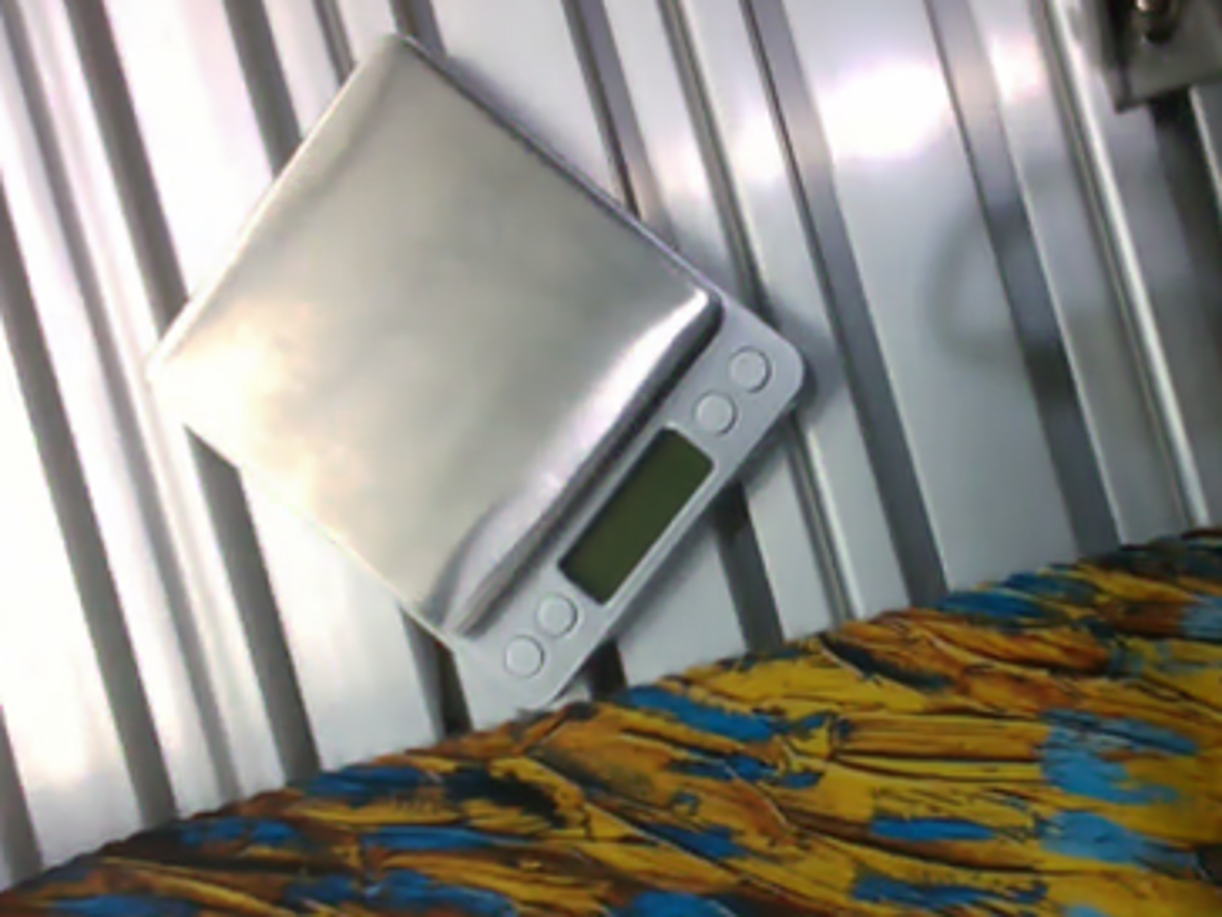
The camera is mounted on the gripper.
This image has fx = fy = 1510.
How wide is the silver kitchen scale at (461,367) from the gripper's point of view, in cm? Answer: 12.2 centimeters, roughly.
please estimate depth for the silver kitchen scale at (461,367)
[cm] Answer: Maybe 34.2 centimeters.
